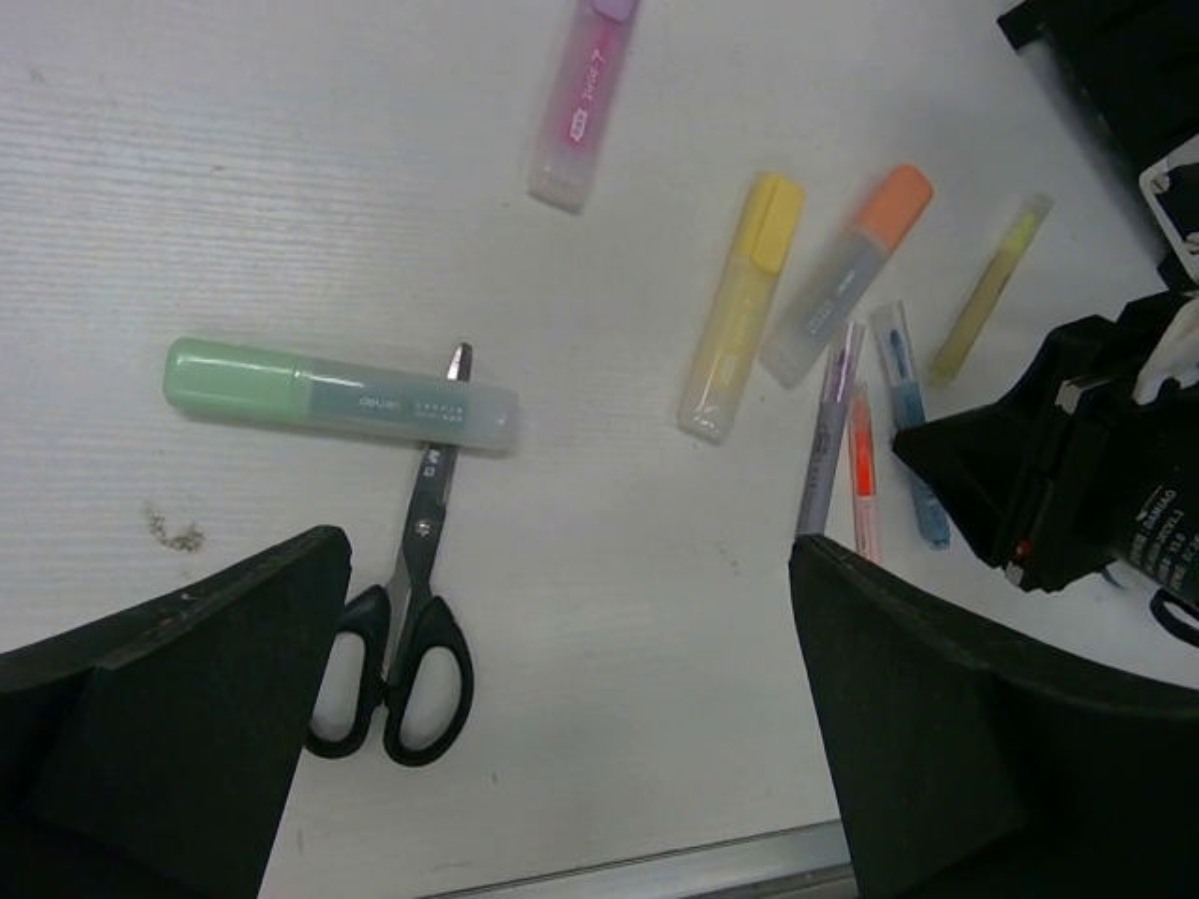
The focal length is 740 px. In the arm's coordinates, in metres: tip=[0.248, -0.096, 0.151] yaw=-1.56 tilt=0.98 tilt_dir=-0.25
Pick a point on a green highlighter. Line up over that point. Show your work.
Green highlighter: at (338, 390)
Where the gripper would land: (449, 521)
Gap right in the image ≈ -0.042 m
Gap up in the image ≈ 0.045 m
Image right, in the arm's axes = (cos(yaw), sin(yaw)) = (cos(-1.56), sin(-1.56)) = (0.011, -1.000)
Image up, in the arm's axes = (-sin(yaw), cos(yaw)) = (1.000, 0.011)
Move = gap right * image right + gap up * image up = -0.042 * (0.011, -1.000) + 0.045 * (1.000, 0.011) = (0.045, 0.042) m
New position = tip + move = (0.248, -0.096) + (0.045, 0.042) = (0.293, -0.054) m
Distance to move = sqrt(0.045^2 + 0.042^2) = 0.062 m
Lined up before the move (within 0.02 m)? 0.062 >= 0.02, so no
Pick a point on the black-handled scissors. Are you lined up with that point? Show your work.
Black-handled scissors: at (413, 609)
Where the gripper would land: (449, 521)
Gap right in the image ≈ -0.013 m
Gap up in the image ≈ -0.033 m
Image right, in the arm's axes = (cos(yaw), sin(yaw)) = (cos(-1.56), sin(-1.56)) = (0.011, -1.000)
Image up, in the arm's axes = (-sin(yaw), cos(yaw)) = (1.000, 0.011)
Move = gap right * image right + gap up * image up = -0.013 * (0.011, -1.000) + (-0.033) * (1.000, 0.011) = (-0.033, 0.013) m
New position = tip + move = (0.248, -0.096) + (-0.033, 0.013) = (0.215, -0.083) m
Distance to move = sqrt((-0.033)^2 + 0.013^2) = 0.035 m
Lined up (within 0.02 m)? 0.035 >= 0.02, so no
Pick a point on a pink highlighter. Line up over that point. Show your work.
Pink highlighter: at (585, 103)
Where the gripper would land: (449, 521)
Gap right in the image ≈ 0.048 m
Gap up in the image ≈ 0.161 m
Image right, in the arm's axes = (cos(yaw), sin(yaw)) = (cos(-1.56), sin(-1.56)) = (0.011, -1.000)
Image up, in the arm's axes = (-sin(yaw), cos(yaw)) = (1.000, 0.011)
Move = gap right * image right + gap up * image up = 0.048 * (0.011, -1.000) + 0.161 * (1.000, 0.011) = (0.162, -0.046) m
New position = tip + move = (0.248, -0.096) + (0.162, -0.046) = (0.410, -0.142) m
Distance to move = sqrt(0.162^2 + (-0.046)^2) = 0.168 m
Lined up before the move (within 0.02 m)? 0.168 >= 0.02, so no
